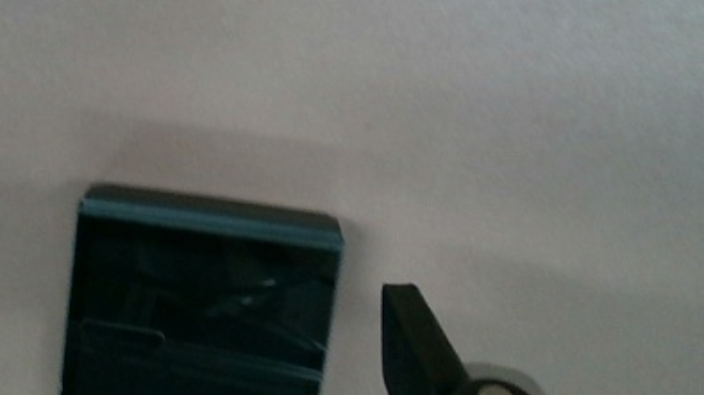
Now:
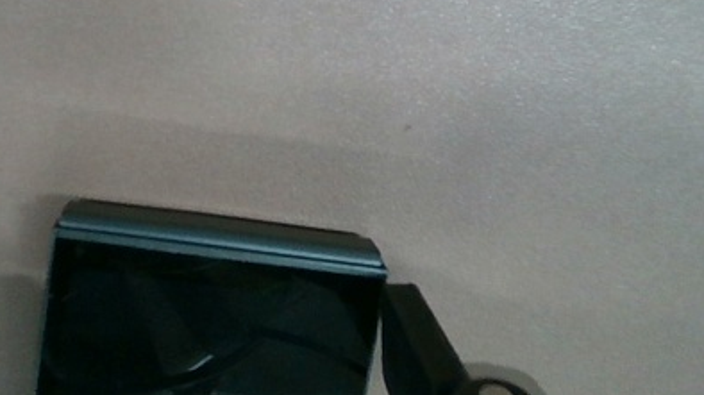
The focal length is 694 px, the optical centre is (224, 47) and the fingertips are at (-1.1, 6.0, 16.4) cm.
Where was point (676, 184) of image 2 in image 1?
[659, 164]
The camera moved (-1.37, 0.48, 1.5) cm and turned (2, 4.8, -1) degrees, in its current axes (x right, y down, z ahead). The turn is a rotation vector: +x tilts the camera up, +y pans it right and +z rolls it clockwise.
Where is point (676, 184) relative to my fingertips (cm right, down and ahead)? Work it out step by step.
In image 1: (659, 164)
Lens distortion: small
With the camera's turn undone = (659, 164) rotated by (-2, -4.8, 1) degrees = (582, 190)
Disparity in x = 582 - 676 = -94 px
Pixels from centre = 582 - 224 = 358 px
Depth = (focal length · move right - pixels from centre · move ahead) / disparity = (694 · (-1.37) - 358 · 1.5) / (-94) = (-950.78 - 537) / (-94) = -1487.78 / (-94) = 15.8 cm
Right of the camera ≈ 10.4 cm
Down from the camera ≈ 3.2 cm
Offset = (right, down, depth) - fingertips = (10.4, 3.2, 15.8) - (-1.1, 6.0, 16.4) = (11.5, -2.8, -0.6) cm
Between the fingers? no
